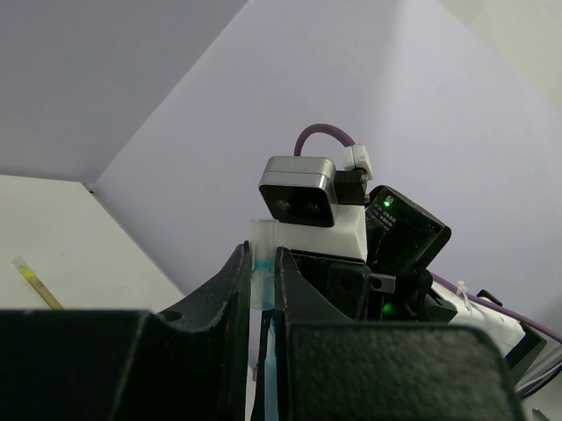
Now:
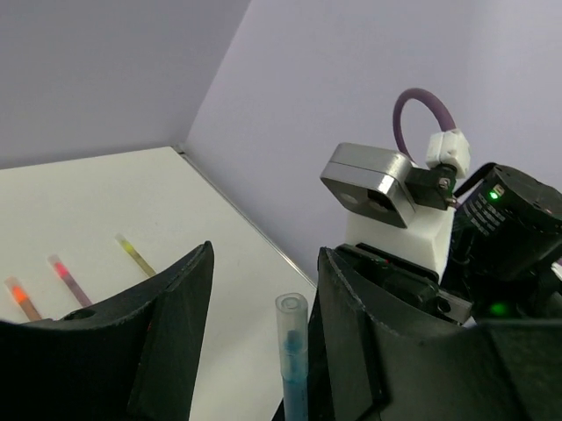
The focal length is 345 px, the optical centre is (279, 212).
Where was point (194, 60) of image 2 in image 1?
[129, 102]
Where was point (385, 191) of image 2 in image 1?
moved
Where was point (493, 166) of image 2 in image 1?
moved
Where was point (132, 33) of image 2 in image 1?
[79, 59]
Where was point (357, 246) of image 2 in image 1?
moved
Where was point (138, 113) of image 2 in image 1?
[57, 139]
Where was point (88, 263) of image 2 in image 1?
out of view
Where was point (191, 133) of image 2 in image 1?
[105, 174]
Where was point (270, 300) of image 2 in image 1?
hidden
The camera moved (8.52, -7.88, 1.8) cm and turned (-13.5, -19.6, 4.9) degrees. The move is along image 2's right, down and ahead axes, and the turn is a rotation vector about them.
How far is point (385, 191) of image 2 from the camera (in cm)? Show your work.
Same point in image 1: it moved, so can't triangulate
Estimated depth ≈ 15.5 cm
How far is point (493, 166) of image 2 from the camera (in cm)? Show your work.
Same point in image 1: it moved, so can't triangulate
Estimated depth ≈ 22.0 cm
